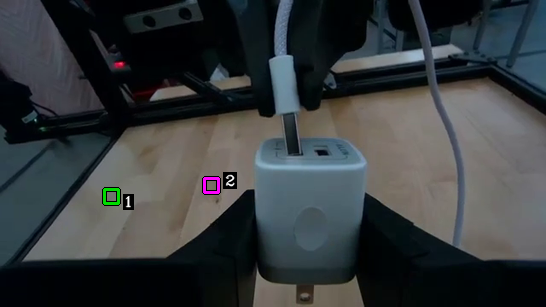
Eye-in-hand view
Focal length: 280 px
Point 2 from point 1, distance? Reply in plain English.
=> The direct distance between point 2 and point 1 works out to 6.2 in.
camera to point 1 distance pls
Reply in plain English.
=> The z-distance from the camera to point 1 is 16.3 in.
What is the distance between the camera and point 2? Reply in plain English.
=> The distance between the lens and point 2 is 15.8 in.
